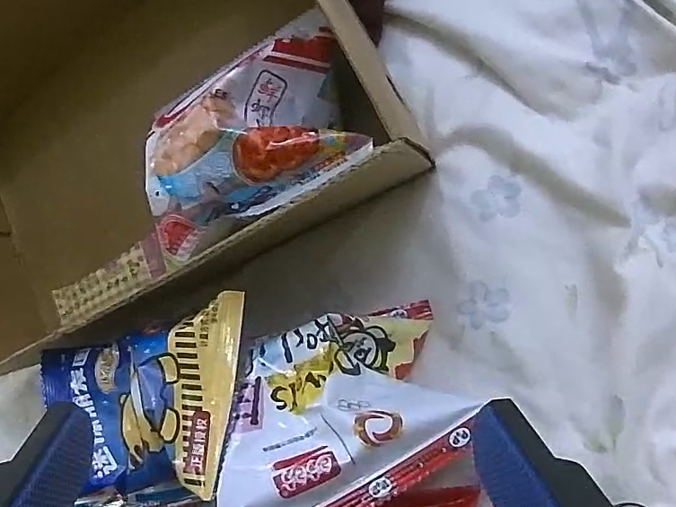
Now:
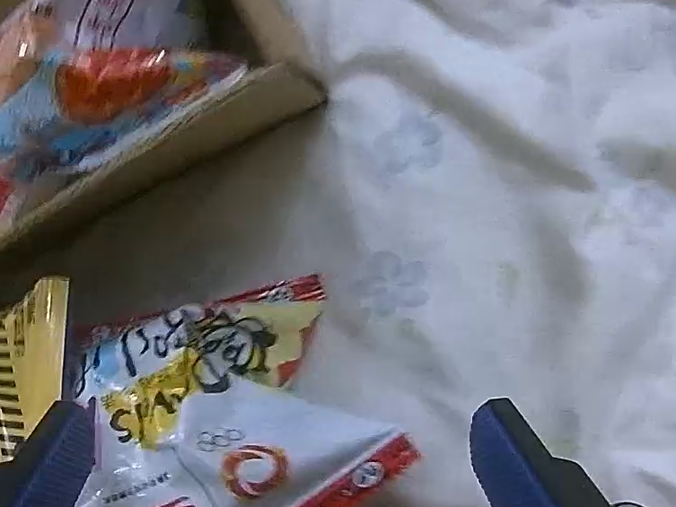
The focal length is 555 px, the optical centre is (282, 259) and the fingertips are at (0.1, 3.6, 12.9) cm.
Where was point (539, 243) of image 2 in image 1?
[592, 269]
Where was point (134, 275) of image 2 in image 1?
[288, 297]
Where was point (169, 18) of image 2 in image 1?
[312, 102]
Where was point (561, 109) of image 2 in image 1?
[607, 165]
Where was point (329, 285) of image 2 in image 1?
[436, 308]
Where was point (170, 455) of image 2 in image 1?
[317, 415]
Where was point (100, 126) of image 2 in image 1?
[264, 184]
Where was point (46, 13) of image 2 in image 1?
[222, 96]
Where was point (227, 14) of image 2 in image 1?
[357, 100]
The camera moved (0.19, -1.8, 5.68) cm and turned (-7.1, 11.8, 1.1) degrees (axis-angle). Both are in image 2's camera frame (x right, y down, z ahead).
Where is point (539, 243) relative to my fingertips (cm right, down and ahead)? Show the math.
In image 1: (592, 269)
Lens distortion: too large to triangulate
Depth ≈ 15.3 cm
Right of the camera ≈ 7.7 cm
Down from the camera ≈ -0.5 cm
From the fingertips = (right, down, depth) - fingertips = (7.7, -0.5, 15.3) - (0.1, 3.6, 12.9) = (7.6, -4.1, 2.4) cm
Would closing now pinch that exact spot? no
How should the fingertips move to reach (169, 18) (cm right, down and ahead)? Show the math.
In image 1: (312, 102)
Lens distortion: too large to triangulate
Depth ≈ 17.6 cm
Right of the camera ≈ -3.9 cm
Down from the camera ≈ -8.3 cm
From the fingertips = (right, down, depth) - fingertips = (-3.9, -8.3, 17.6) - (0.1, 3.6, 12.9) = (-4.0, -11.9, 4.7) cm
Would closing now pinch that exact spot? no
